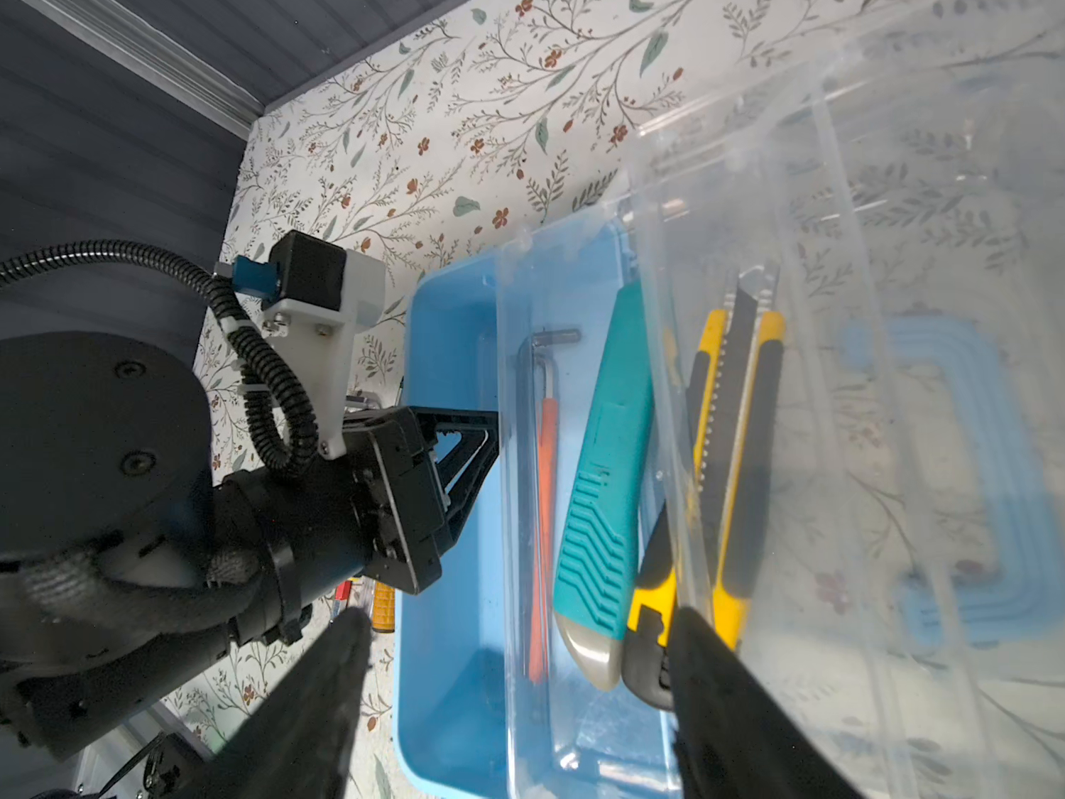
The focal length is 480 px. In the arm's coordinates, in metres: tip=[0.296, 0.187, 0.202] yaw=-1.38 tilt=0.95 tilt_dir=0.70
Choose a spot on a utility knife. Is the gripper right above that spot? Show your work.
Utility knife: pixel (746, 427)
Spot straight below the gripper: (670, 586)
Offset right in the picture ≈ 0.034 m
Offset up in the picture ≈ 0.053 m
Picture right, in the arm's axes = (cos(yaw), sin(yaw)) = (cos(-1.38), sin(-1.38)) = (0.190, -0.982)
Picture up, in the arm's axes = (-sin(yaw), cos(yaw)) = (0.982, 0.190)
Move = offset right * picture right + offset up * picture up = 0.034 * (0.190, -0.982) + 0.053 * (0.982, 0.190) = (0.059, -0.023) m
Goal = tip + move = (0.296, 0.187) + (0.059, -0.023) = (0.355, 0.164) m
Length of the move = sqrt(0.059^2 + (-0.023)^2) = 0.063 m
Lined up (within 0.02 m)? 0.063 >= 0.02, so no
